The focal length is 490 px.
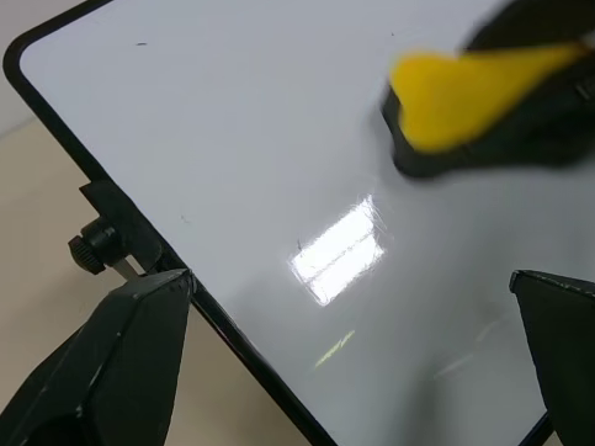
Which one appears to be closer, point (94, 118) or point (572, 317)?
point (572, 317)

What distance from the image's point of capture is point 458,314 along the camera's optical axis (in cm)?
13.2

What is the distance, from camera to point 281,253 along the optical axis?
139 millimetres

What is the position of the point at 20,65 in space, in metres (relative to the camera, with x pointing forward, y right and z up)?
(0.158, -0.088, 0.050)

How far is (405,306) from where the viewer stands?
0.437 feet

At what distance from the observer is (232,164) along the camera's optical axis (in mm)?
149

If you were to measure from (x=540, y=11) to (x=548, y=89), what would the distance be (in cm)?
2.8

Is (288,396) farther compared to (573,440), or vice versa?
(288,396)

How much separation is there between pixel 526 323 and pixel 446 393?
3.5cm

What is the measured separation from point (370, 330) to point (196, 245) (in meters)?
0.054

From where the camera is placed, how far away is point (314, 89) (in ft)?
0.533

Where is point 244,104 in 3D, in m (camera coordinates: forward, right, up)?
(0.158, -0.017, 0.038)

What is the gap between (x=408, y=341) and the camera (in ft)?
0.423

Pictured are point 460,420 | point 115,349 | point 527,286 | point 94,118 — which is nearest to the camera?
point 115,349

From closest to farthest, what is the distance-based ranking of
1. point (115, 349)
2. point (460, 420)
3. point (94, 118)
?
point (115, 349) < point (460, 420) < point (94, 118)

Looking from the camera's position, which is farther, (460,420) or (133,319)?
(460,420)

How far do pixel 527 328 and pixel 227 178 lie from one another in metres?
0.092

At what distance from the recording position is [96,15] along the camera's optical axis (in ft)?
0.551

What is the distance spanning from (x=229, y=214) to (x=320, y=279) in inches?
1.28

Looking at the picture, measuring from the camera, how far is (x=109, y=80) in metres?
0.158

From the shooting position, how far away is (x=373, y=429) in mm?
119

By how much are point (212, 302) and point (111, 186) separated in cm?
4.5

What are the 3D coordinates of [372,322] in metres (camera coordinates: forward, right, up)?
(0.131, 0.021, -0.027)
